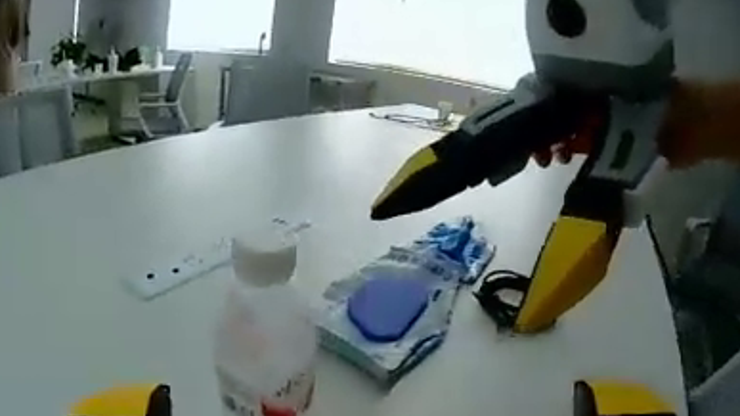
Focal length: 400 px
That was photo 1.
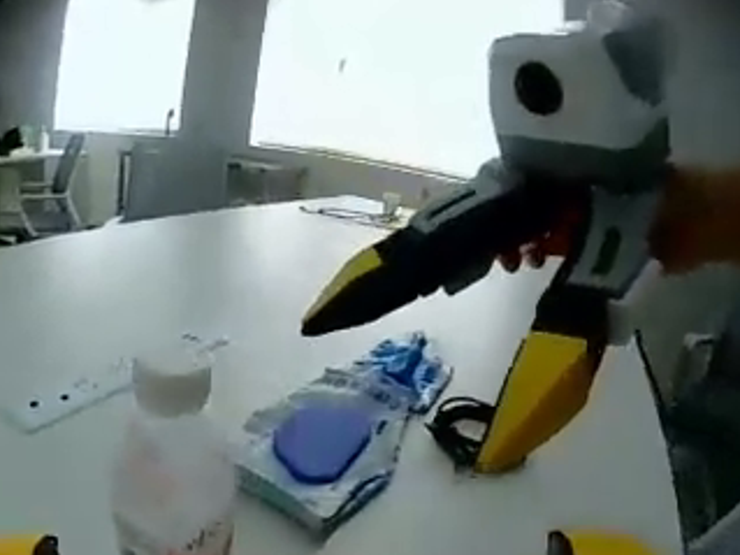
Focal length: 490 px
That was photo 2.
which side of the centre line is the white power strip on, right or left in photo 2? Left.
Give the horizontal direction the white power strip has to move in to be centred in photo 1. Right.
